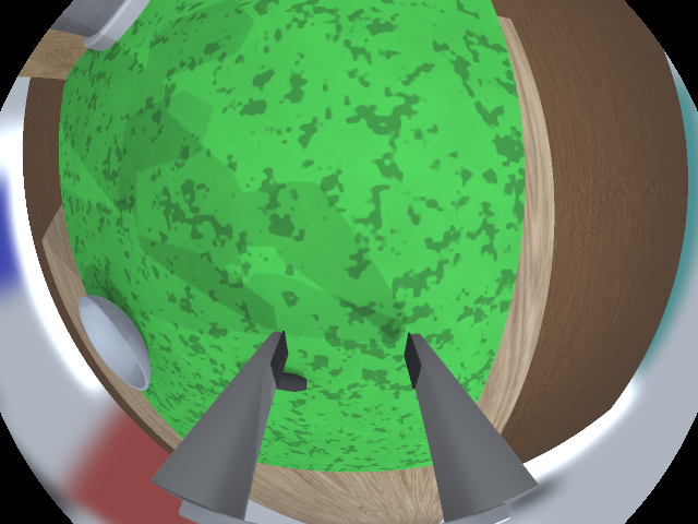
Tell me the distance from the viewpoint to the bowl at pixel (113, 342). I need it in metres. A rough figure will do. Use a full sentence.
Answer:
In this image, the depth of the bowl at pixel (113, 342) is roughly 0.15 m.
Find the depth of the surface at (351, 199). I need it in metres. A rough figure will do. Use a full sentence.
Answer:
The distance from the camera to the surface at (351, 199) is 0.10 m.
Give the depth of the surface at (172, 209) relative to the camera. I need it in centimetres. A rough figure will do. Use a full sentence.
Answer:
In this image, the depth of the surface at (172, 209) is roughly 11 cm.
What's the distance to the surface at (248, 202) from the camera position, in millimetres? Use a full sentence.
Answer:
The surface at (248, 202) sits 106 mm from the camera.
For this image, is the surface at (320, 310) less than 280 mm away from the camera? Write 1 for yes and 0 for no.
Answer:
1
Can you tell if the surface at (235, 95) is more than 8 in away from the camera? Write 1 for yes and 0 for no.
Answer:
0
